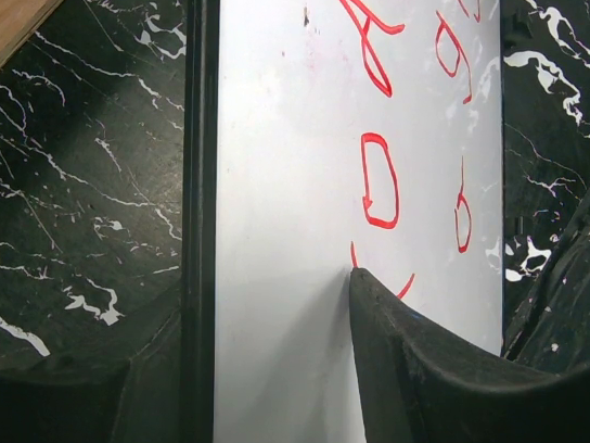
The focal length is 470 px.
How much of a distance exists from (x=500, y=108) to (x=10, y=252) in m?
0.349

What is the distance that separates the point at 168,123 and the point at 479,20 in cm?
21.2

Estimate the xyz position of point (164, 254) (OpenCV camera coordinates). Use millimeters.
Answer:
(-89, 22, 317)

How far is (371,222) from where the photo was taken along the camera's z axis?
16.0cm

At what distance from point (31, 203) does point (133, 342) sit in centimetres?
26.5

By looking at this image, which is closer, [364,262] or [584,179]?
[364,262]

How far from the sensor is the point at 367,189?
0.157m

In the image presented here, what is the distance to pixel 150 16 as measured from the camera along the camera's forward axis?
1.050 feet

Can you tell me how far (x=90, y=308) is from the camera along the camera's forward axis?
30.8 centimetres

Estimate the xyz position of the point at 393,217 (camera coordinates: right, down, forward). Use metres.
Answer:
(0.037, -0.001, 0.176)

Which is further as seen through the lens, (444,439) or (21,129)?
(21,129)

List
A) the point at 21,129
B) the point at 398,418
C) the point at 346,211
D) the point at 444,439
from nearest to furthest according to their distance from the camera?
the point at 444,439 → the point at 398,418 → the point at 346,211 → the point at 21,129

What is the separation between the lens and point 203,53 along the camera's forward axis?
98 mm

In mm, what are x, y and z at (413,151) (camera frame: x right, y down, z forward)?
(49, -29, 194)

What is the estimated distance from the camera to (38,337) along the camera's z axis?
302 mm

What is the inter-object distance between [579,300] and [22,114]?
43.1 centimetres

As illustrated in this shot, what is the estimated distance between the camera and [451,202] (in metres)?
0.235

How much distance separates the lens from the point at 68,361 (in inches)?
2.92

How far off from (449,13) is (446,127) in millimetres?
61

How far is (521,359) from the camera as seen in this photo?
0.360m

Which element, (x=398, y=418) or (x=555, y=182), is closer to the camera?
(x=398, y=418)

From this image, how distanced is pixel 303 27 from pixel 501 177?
252 mm

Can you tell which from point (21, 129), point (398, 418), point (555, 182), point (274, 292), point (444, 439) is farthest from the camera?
point (555, 182)
